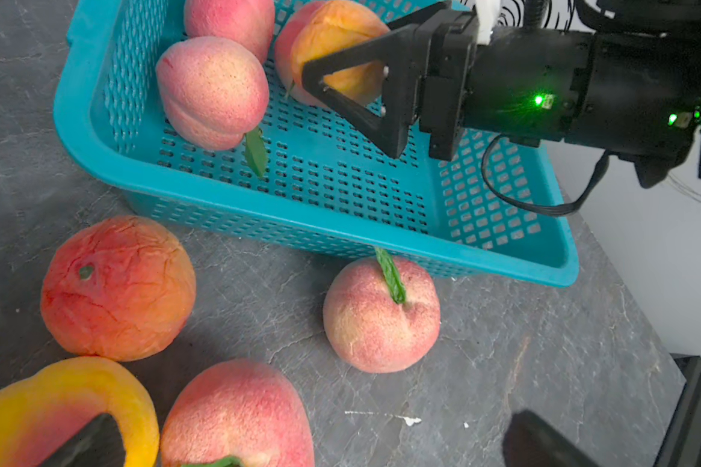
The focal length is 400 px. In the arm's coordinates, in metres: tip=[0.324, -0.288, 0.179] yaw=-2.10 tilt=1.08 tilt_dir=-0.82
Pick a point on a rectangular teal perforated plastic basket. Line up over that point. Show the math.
Rectangular teal perforated plastic basket: at (193, 190)
Going straight down, the gripper lands at: (192, 442)
Gap right in the picture ≈ -0.025 m
Gap up in the picture ≈ 0.091 m
Picture right, in the arm's axes = (cos(yaw), sin(yaw)) = (cos(-2.10), sin(-2.10)) = (-0.505, -0.863)
Picture up, in the arm's axes = (-sin(yaw), cos(yaw)) = (0.863, -0.505)
Move = gap right * picture right + gap up * picture up = -0.025 * (-0.505, -0.863) + 0.091 * (0.863, -0.505) = (0.091, -0.024) m
Goal = tip + move = (0.324, -0.288) + (0.091, -0.024) = (0.415, -0.312) m
Length of the move = sqrt(0.091^2 + (-0.024)^2) = 0.094 m
Lined up before moving (within 0.02 m)? 0.094 >= 0.02, so no
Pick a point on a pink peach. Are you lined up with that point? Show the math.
Pink peach: at (209, 75)
Going straight down, the gripper lands at: (192, 442)
Gap right in the picture ≈ -0.022 m (measured parallel to the ground, though from here the point appears right of the landing spot)
Gap up in the picture ≈ 0.189 m
Picture right, in the arm's axes = (cos(yaw), sin(yaw)) = (cos(-2.10), sin(-2.10)) = (-0.505, -0.863)
Picture up, in the arm's axes = (-sin(yaw), cos(yaw)) = (0.863, -0.505)
Move = gap right * picture right + gap up * picture up = -0.022 * (-0.505, -0.863) + 0.189 * (0.863, -0.505) = (0.174, -0.076) m
Goal = tip + move = (0.324, -0.288) + (0.174, -0.076) = (0.498, -0.364) m
Length of the move = sqrt(0.174^2 + (-0.076)^2) = 0.190 m
Lined up (within 0.02 m)? 0.190 >= 0.02, so no
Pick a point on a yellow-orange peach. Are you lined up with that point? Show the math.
Yellow-orange peach: at (334, 25)
Going straight down, the gripper lands at: (192, 442)
Gap right in the picture ≈ 0.040 m
Gap up in the picture ≈ 0.213 m
Picture right, in the arm's axes = (cos(yaw), sin(yaw)) = (cos(-2.10), sin(-2.10)) = (-0.505, -0.863)
Picture up, in the arm's axes = (-sin(yaw), cos(yaw)) = (0.863, -0.505)
Move = gap right * picture right + gap up * picture up = 0.040 * (-0.505, -0.863) + 0.213 * (0.863, -0.505) = (0.164, -0.142) m
Goal = tip + move = (0.324, -0.288) + (0.164, -0.142) = (0.488, -0.430) m
Length of the move = sqrt(0.164^2 + (-0.142)^2) = 0.217 m
Lined up (within 0.02 m)? 0.217 >= 0.02, so no
